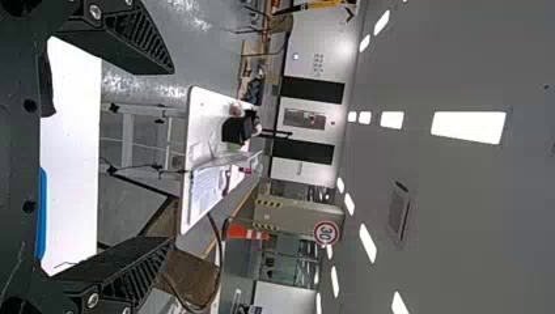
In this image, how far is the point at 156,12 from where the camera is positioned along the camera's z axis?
2099 mm

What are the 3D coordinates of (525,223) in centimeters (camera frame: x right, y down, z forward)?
(171.5, 46.9, 194.6)

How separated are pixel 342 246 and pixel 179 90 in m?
6.36

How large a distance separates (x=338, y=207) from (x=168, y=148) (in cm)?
733.5

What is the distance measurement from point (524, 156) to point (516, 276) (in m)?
0.86

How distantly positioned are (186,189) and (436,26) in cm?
410.7

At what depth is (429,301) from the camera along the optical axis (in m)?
3.00

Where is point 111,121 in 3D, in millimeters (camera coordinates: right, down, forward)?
(-994, -207, 1684)

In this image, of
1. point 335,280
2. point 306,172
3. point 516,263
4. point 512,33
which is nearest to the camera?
point 516,263

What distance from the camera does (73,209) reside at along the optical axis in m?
0.48

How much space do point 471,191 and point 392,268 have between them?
203.9 cm

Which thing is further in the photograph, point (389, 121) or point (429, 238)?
point (389, 121)

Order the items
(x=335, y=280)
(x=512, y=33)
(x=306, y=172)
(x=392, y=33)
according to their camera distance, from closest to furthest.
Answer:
(x=512, y=33) → (x=392, y=33) → (x=335, y=280) → (x=306, y=172)

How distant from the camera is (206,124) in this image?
4.114ft

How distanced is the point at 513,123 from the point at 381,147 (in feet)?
10.72

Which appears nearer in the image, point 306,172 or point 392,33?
point 392,33

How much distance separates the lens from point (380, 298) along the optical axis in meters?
4.40

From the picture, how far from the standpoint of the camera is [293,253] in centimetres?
979.8

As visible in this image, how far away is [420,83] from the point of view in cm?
405.5

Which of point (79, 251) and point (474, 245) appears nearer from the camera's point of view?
point (79, 251)

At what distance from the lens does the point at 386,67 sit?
5.83 meters

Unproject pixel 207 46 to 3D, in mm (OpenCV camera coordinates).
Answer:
(-771, -1193, 3082)

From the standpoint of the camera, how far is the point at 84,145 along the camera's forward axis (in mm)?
487
